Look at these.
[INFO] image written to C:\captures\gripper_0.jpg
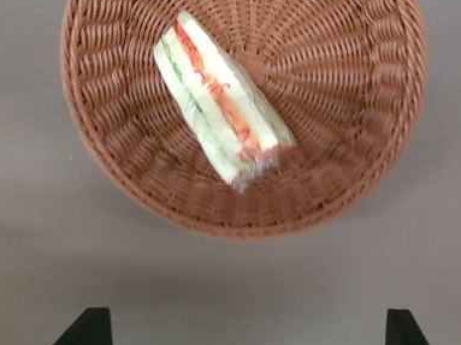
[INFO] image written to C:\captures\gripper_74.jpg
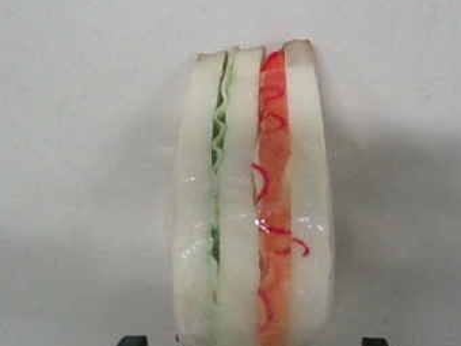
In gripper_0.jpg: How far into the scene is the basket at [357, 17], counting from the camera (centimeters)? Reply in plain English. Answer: It's roughly 39.3 centimeters from the lens.
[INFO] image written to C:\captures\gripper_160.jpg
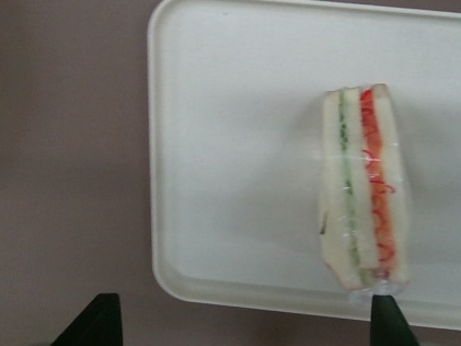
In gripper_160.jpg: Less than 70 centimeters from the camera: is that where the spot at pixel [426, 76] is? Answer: Yep
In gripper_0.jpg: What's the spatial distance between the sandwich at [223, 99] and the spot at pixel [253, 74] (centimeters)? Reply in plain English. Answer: Just about 8.1 centimeters.
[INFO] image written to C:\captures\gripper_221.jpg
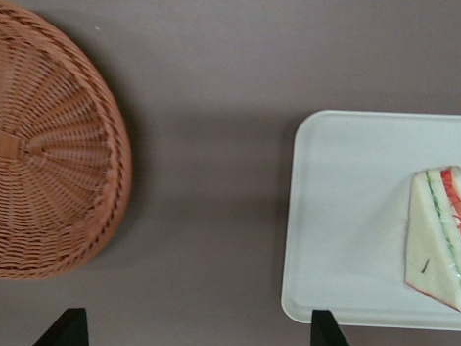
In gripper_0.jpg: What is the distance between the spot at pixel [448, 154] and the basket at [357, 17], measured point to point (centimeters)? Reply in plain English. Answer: Looks like 16.2 centimeters.
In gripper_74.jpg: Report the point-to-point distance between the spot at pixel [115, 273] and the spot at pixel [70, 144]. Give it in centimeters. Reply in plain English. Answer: Estimated: 6.1 centimeters.
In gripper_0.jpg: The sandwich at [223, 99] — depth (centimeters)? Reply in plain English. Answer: That's 34.3 centimeters.
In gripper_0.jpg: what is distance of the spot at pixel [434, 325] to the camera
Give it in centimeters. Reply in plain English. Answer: Its depth is about 50.5 centimeters.
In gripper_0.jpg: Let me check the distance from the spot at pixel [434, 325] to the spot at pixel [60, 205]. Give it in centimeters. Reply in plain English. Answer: 42.4 centimeters
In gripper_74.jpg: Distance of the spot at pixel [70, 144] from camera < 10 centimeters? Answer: Nope
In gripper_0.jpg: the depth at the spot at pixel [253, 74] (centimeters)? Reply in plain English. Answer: The depth is 41.2 centimeters.
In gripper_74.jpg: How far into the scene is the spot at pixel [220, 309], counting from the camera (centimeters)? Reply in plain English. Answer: Looks like 15.1 centimeters.
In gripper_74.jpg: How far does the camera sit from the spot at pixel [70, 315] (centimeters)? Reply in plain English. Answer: 25.3 centimeters, roughly.
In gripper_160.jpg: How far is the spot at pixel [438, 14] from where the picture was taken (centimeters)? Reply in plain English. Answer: 28.5 centimeters from the camera.
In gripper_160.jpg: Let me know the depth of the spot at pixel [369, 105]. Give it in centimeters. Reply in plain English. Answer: The spot at pixel [369, 105] sits about 30.5 centimeters away.
